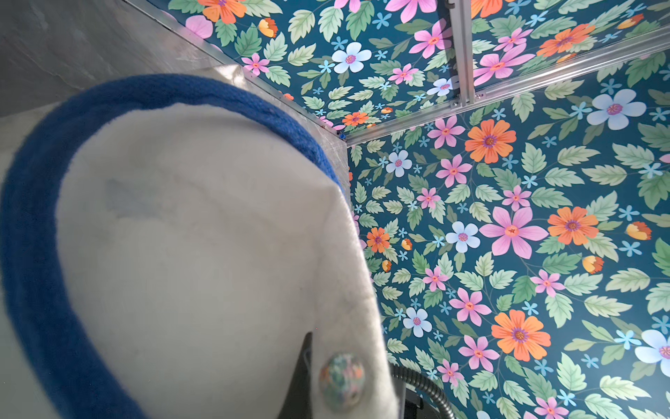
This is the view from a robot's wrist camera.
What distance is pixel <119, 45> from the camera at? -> The depth is 32.0 cm.
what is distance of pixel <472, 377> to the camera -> About 69.6 cm from the camera.
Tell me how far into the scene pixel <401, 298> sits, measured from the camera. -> Somewhere near 82.3 cm.
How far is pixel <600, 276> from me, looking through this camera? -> Looks like 55.5 cm.
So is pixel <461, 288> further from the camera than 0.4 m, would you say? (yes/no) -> yes
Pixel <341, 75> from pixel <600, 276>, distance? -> The distance is about 77.0 cm.
